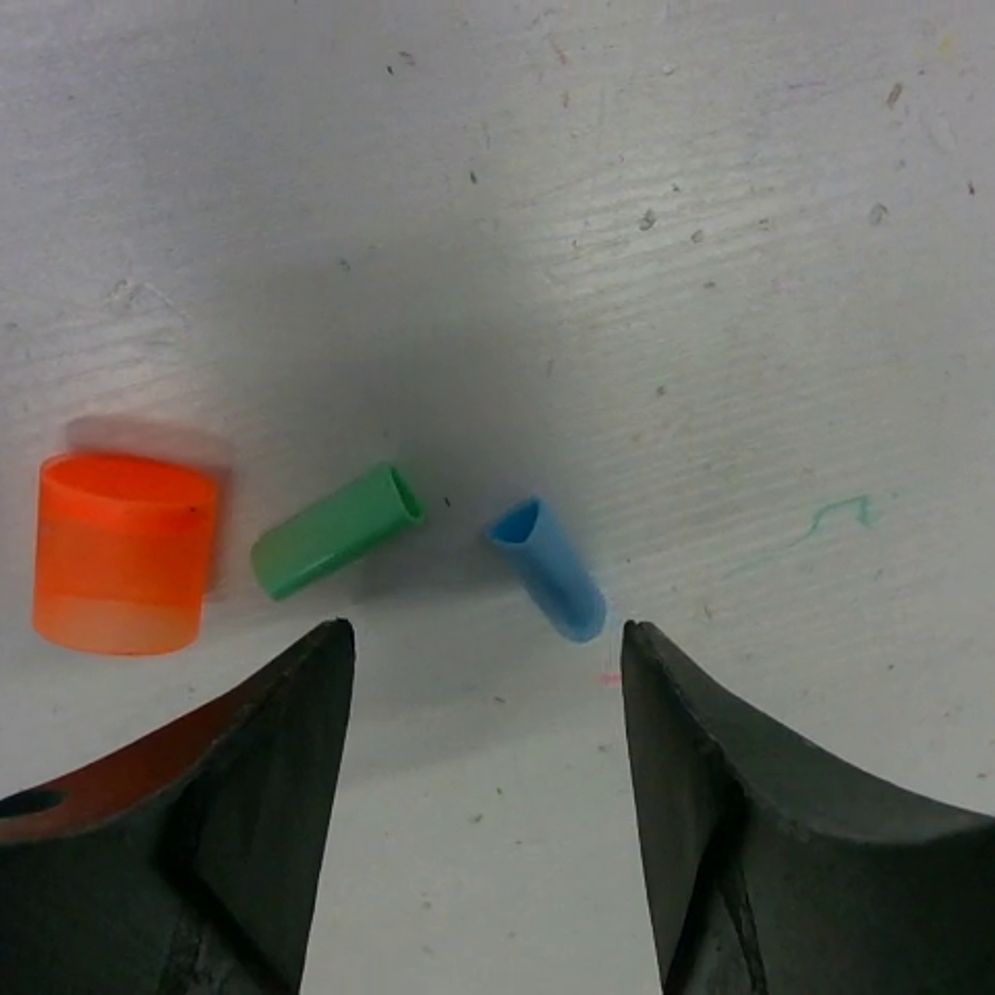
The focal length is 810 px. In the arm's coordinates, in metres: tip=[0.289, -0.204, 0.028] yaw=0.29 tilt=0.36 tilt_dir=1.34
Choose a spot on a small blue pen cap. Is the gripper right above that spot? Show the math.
Small blue pen cap: pixel (527, 533)
Going straight down, the gripper lands at: (486, 581)
Gap right in the picture ≈ 0.008 m
Gap up in the picture ≈ 0.012 m
Picture right, in the arm's axes = (cos(yaw), sin(yaw)) = (cos(0.29), sin(0.29)) = (0.958, 0.286)
Picture up, in the arm's axes = (-sin(yaw), cos(yaw)) = (-0.286, 0.958)
Move = gap right × picture right + gap up × picture up = 0.008 × (0.958, 0.286) + 0.012 × (-0.286, 0.958) = (0.004, 0.014) m
Target = tip + move = (0.289, -0.204) + (0.004, 0.014) = (0.293, -0.190) m
Length of the move = √(0.004² + 0.014²) = 0.015 m
Lined up (within 0.02 m)? 0.015 < 0.02, so yes
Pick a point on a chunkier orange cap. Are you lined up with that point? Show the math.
Chunkier orange cap: pixel (127, 523)
Going straight down, the gripper lands at: (486, 581)
Gap right in the picture ≈ -0.058 m
Gap up in the picture ≈ 0.028 m
Picture right, in the arm's axes = (cos(yaw), sin(yaw)) = (cos(0.29), sin(0.29)) = (0.958, 0.286)
Picture up, in the arm's axes = (-sin(yaw), cos(yaw)) = (-0.286, 0.958)
Move = gap right × picture right + gap up × picture up = -0.058 × (0.958, 0.286) + 0.028 × (-0.286, 0.958) = (-0.064, 0.010) m
Target = tip + move = (0.289, -0.204) + (-0.064, 0.010) = (0.225, -0.194) m
Length of the move = √((-0.064)² + 0.010²) = 0.065 m
Lined up (within 0.02 m)? 0.065 ≥ 0.02, so no
